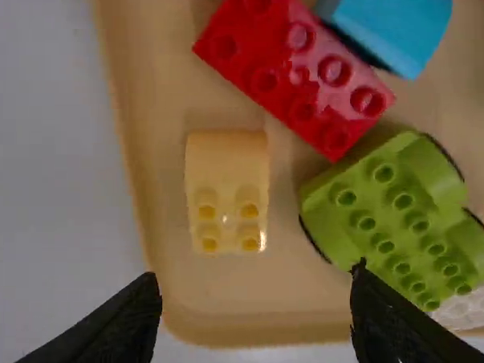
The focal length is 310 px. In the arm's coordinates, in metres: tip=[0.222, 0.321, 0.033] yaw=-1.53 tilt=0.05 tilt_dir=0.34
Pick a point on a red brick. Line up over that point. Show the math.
Red brick: pixel (291, 66)
Spot straight below the gripper: (256, 217)
Error right in the image: about 0.011 m
Error up in the image: about 0.061 m
Image right, in the arm's axes = (cos(yaw), sin(yaw)) = (cos(-1.53), sin(-1.53)) = (0.041, -0.999)
Image up, in the arm's axes = (-sin(yaw), cos(yaw)) = (0.999, 0.041)
Move = error right * image right + error up * image up = 0.011 * (0.041, -0.999) + 0.061 * (0.999, 0.041) = (0.061, -0.008) m
New position = tip + move = (0.222, 0.321) + (0.061, -0.008) = (0.283, 0.313) m
Distance to move = sqrt(0.061^2 + (-0.008)^2) = 0.062 m
Lined up to begin with (within 0.02 m)? 0.062 >= 0.02, so no
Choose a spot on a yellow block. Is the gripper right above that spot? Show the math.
Yellow block: pixel (228, 195)
Spot straight below the gripper: (256, 217)
Error right in the image: about -0.012 m
Error up in the image: about 0.010 m
Image right, in the arm's axes = (cos(yaw), sin(yaw)) = (cos(-1.53), sin(-1.53)) = (0.041, -0.999)
Image up, in the arm's axes = (-sin(yaw), cos(yaw)) = (0.999, 0.041)
Move = error right * image right + error up * image up = -0.012 * (0.041, -0.999) + 0.010 * (0.999, 0.041) = (0.009, 0.012) m
New position = tip + move = (0.222, 0.321) + (0.009, 0.012) = (0.231, 0.333) m
Distance to move = sqrt(0.009^2 + 0.012^2) = 0.015 m
Lined up (within 0.02 m)? 0.015 < 0.02, so yes
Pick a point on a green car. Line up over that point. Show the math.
Green car: pixel (400, 222)
Spot straight below the gripper: (256, 217)
Error right in the image: about 0.060 m
Error up in the image: about -0.001 m
Image right, in the arm's axes = (cos(yaw), sin(yaw)) = (cos(-1.53), sin(-1.53)) = (0.041, -0.999)
Image up, in the arm's axes = (-sin(yaw), cos(yaw)) = (0.999, 0.041)
Move = error right * image right + error up * image up = 0.060 * (0.041, -0.999) + (-0.001) * (0.999, 0.041) = (0.001, -0.060) m
New position = tip + move = (0.222, 0.321) + (0.001, -0.060) = (0.223, 0.261) m
Distance to move = sqrt(0.001^2 + (-0.060)^2) = 0.060 m
Lined up to begin with (within 0.02 m)? 0.060 >= 0.02, so no
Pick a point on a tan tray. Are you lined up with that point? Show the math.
Tan tray: pixel (264, 331)
Spot straight below the gripper: (256, 217)
Error right in the image: about 0.004 m
Error up in the image: about -0.091 m
Image right, in the arm's axes = (cos(yaw), sin(yaw)) = (cos(-1.53), sin(-1.53)) = (0.041, -0.999)
Image up, in the arm's axes = (-sin(yaw), cos(yaw)) = (0.999, 0.041)
Move = error right * image right + error up * image up = 0.004 * (0.041, -0.999) + (-0.091) * (0.999, 0.041) = (-0.091, -0.008) m
New position = tip + move = (0.222, 0.321) + (-0.091, -0.008) = (0.131, 0.313) m
Distance to move = sqrt((-0.091)^2 + (-0.008)^2) = 0.091 m
Lined up (within 0.02 m)? 0.091 >= 0.02, so no
